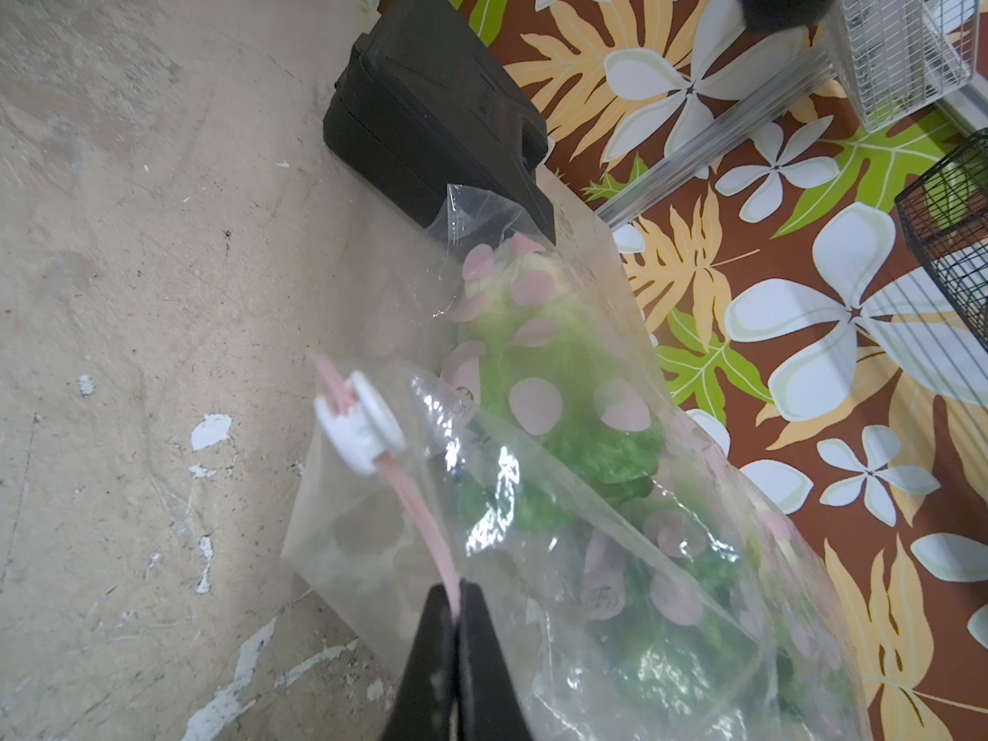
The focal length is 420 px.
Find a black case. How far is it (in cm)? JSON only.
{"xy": [431, 119], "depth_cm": 27.3}
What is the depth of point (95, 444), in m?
0.142
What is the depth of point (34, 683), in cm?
11.3
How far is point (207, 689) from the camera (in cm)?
13.6
